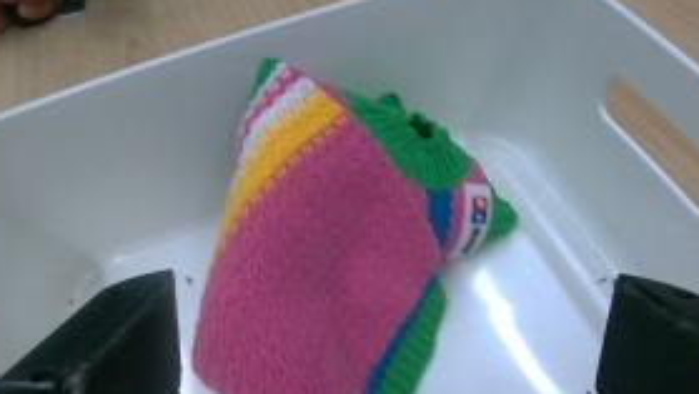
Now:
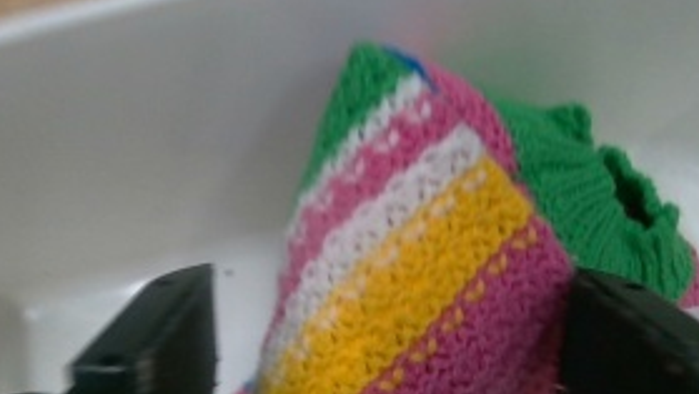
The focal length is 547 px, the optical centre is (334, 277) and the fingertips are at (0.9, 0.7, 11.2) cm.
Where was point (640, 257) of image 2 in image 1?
[431, 154]
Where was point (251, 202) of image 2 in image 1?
[228, 181]
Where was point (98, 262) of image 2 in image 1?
[140, 225]
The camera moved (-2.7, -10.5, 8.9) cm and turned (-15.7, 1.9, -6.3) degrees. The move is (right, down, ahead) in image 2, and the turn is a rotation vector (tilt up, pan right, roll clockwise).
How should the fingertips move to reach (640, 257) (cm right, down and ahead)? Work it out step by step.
Same point in image 1: (431, 154)
Lens distortion: small
Without the rotation = (431, 154) rotated by (15.7, -1.9, 6.3) degrees = (444, -5)
Shift in y = -5 - 257 = -262 px
Pixels from centre = -5 - 277 = -282 px
Depth = (focal length · move down - pixels from centre · move ahead) / shift = (547 · (-10.5) - (-282) · 8.9) / (-262) = (-5743.5 - (-2509.8)) / (-262) = -3233.7 / (-262) = 12.3 cm
Right of the camera = (x - centre x) · depth / focal length = (640 - 334) · 12.3 / 547 = 6.9 cm
Down from the camera = (y - centre y) · depth / focal length = (257 - 277) · 12.3 / 547 = -0.4 cm
Offset = (right, down, depth) - fingertips = (6.9, -0.4, 12.3) - (0.9, 0.7, 11.2) = (6.0, -1.1, 1.1) cm
Between the fingers? no
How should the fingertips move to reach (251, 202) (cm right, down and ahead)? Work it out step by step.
Same point in image 1: (228, 181)
Lens distortion: small
Without the rotation = (228, 181) rotated by (15.7, -1.9, 6.3) degrees = (219, -1)
Shift in y = -1 - 202 = -203 px
Pixels from centre = -1 - 277 = -278 px
Depth = (focal length · move down - pixels from centre · move ahead) / shift = (547 · (-10.5) - (-278) · 8.9) / (-203) = (-5743.5 - (-2474.2)) / (-203) = -3269.3 / (-203) = 16.1 cm
Right of the camera = (x - centre x) · depth / focal length = (251 - 334) · 16.1 / 547 = -2.4 cm
Down from the camera = (y - centre y) · depth / focal length = (202 - 277) · 16.1 / 547 = -2.2 cm
Offset = (right, down, depth) - fingertips = (-2.4, -2.2, 16.1) - (0.9, 0.7, 11.2) = (-3.3, -2.9, 4.9) cm
Between the fingers? no
